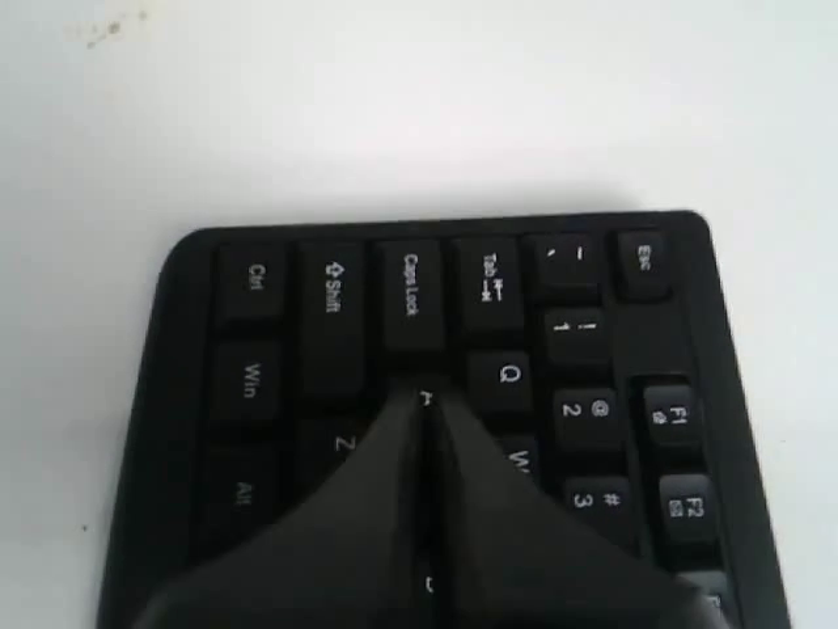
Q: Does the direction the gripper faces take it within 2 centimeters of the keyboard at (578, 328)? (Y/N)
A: N
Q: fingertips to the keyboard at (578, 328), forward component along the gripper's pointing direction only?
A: Approximately 4 centimeters
